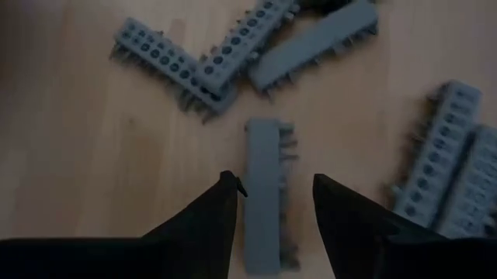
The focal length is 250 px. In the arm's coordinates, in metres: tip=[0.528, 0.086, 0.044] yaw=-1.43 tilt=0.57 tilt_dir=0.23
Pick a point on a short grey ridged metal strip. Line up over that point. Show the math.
Short grey ridged metal strip: pixel (265, 186)
Going straight down, the gripper lands at: (272, 188)
Gap right in the picture ≈ -0.004 m
Gap up in the picture ≈ 0.002 m
Picture right, in the arm's axes = (cos(yaw), sin(yaw)) = (cos(-1.43), sin(-1.43)) = (0.140, -0.990)
Picture up, in the arm's axes = (-sin(yaw), cos(yaw)) = (0.990, 0.140)
Move = gap right · picture right + gap up · picture up = -0.004 · (0.140, -0.990) + 0.002 · (0.990, 0.140) = (0.001, 0.004) m
New position = tip + move = (0.528, 0.086) + (0.001, 0.004) = (0.529, 0.090) m
Length of the move = √(0.001² + 0.004²) = 0.004 m
Lined up to begin with (within 0.02 m)? 0.004 < 0.02, so yes
